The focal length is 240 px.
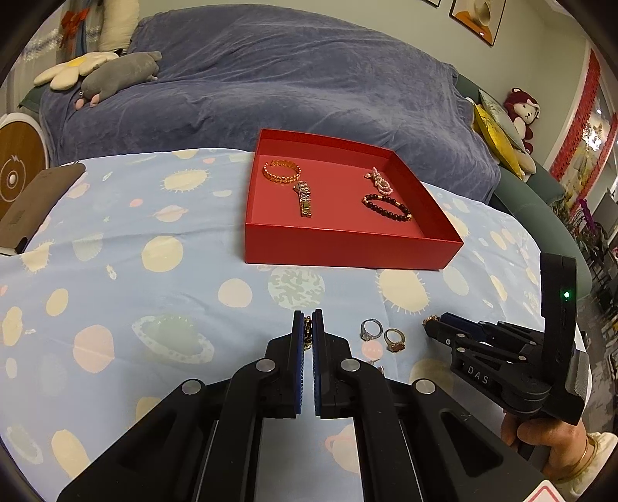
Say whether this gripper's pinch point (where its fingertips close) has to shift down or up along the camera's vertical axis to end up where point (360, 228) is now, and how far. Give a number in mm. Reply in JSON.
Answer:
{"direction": "up", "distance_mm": 74}

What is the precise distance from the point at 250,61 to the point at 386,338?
1.203 meters

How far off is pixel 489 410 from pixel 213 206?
1.278 ft

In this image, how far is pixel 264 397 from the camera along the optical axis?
0.069 m

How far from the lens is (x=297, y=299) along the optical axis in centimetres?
20.9

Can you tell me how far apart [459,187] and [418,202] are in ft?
2.719

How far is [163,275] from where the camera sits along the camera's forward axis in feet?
0.622

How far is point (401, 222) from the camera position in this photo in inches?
12.78

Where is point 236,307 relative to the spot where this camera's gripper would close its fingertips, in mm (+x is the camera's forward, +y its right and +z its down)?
(60, -61, 5)

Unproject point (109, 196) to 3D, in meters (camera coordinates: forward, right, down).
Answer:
(0.234, -0.277, -0.087)

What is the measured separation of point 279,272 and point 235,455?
185 millimetres

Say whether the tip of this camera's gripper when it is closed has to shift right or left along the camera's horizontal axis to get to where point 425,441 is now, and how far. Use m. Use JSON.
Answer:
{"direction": "right", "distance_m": 0.033}

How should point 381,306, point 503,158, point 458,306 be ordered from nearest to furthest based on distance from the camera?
point 381,306, point 458,306, point 503,158

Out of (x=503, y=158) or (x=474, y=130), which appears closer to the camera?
(x=503, y=158)

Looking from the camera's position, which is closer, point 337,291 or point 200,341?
point 200,341

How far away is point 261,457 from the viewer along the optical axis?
11.7 centimetres

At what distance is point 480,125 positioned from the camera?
40.58 inches

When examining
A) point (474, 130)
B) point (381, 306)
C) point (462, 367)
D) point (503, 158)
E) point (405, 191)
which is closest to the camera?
point (462, 367)

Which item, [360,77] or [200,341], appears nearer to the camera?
[200,341]

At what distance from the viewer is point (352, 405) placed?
0.067 metres

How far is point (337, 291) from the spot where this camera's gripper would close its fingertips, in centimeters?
9.8

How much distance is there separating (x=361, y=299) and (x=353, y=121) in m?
0.737

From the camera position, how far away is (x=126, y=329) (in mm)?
148

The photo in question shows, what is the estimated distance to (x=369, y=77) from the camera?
93.0 cm

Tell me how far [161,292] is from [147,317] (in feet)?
0.088

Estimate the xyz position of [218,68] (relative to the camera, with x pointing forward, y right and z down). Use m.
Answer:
(0.797, -0.434, -0.902)

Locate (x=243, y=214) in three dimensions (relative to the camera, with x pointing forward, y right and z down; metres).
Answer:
(0.264, -0.077, -0.052)
